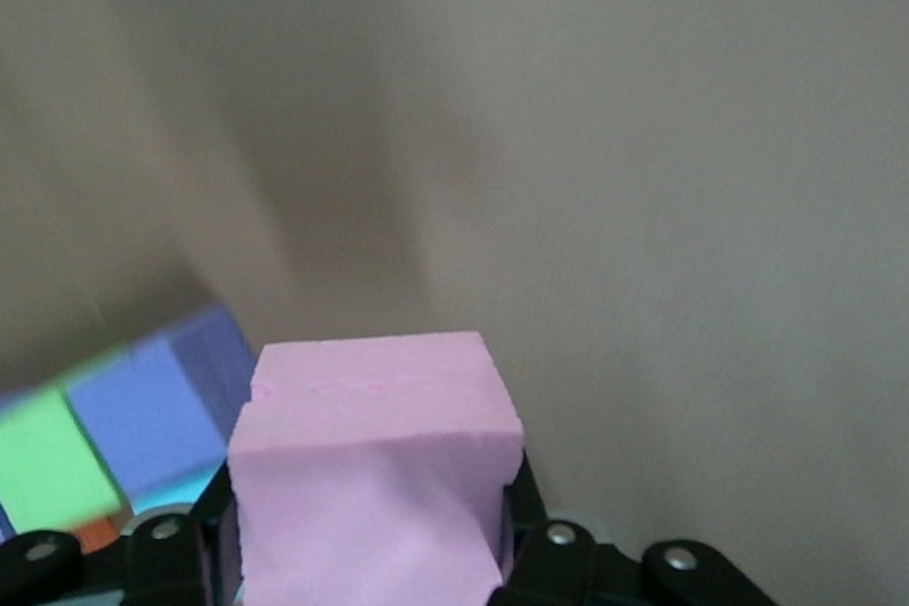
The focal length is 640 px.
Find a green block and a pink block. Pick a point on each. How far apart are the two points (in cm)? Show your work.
Green block: pixel (43, 462), depth ≈ 29.6 cm
Pink block: pixel (374, 483), depth ≈ 13.0 cm
Offset in the image plane ≈ 17.5 cm
Depth offset = 29.6 − 13.0 = 16.6 cm
Straight-line distance = √(offset in the image plane² + depth offset²) = √(17.5² + 16.6²) = 24.1 cm
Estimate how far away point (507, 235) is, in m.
0.299
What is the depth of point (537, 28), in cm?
27.9
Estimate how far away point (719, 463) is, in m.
0.307
